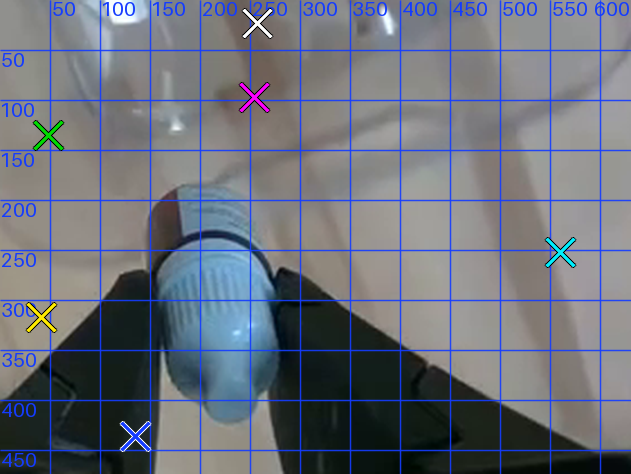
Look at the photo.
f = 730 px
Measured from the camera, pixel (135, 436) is 0.068 metres away.
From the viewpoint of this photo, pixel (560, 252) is 0.313 metres away.
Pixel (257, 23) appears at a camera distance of 0.271 metres.
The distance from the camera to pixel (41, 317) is 0.297 metres.
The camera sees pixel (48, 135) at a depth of 0.274 metres.
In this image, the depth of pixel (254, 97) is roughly 0.279 metres.
